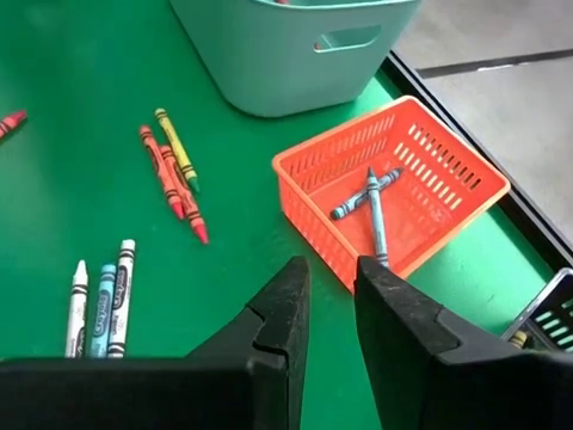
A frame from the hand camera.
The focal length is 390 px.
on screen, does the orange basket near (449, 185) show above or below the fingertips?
In the photo, the orange basket near (449, 185) is above the fingertips.
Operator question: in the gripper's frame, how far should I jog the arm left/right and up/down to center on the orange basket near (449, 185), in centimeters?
It's 11.4 cm to the right and 4.0 cm down.
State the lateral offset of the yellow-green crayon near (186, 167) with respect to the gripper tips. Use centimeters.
About 10.0 cm to the left.
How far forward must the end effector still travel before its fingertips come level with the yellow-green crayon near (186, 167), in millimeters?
Roughly 196 mm.
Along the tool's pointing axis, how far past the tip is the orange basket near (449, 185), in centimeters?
22.0 cm along the approach axis.
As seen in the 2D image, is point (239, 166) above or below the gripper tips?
In the 2D image, point (239, 166) is above the gripper tips.
